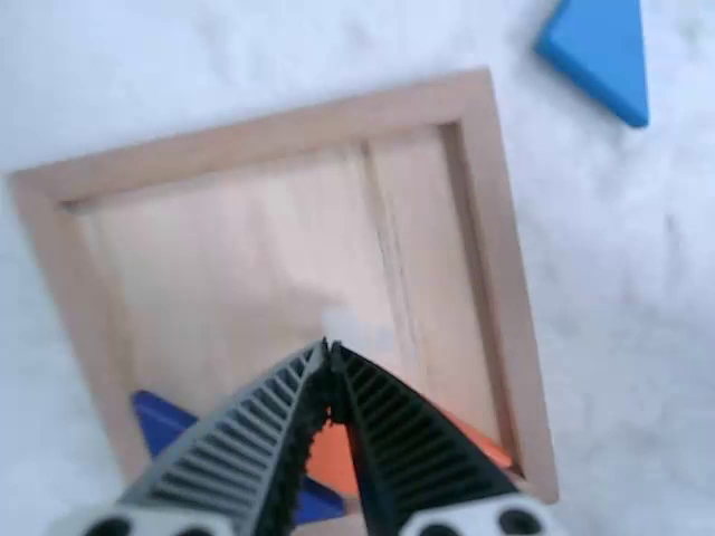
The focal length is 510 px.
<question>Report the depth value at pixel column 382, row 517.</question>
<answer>About 8.2 centimeters from the camera.</answer>
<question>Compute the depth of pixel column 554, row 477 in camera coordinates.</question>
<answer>13.5 centimeters from the camera.</answer>
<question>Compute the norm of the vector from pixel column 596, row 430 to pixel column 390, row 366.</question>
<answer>The distance is about 6.0 centimeters.</answer>
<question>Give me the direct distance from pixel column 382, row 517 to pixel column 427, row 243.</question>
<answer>Roughly 6.4 centimeters in a straight line.</answer>
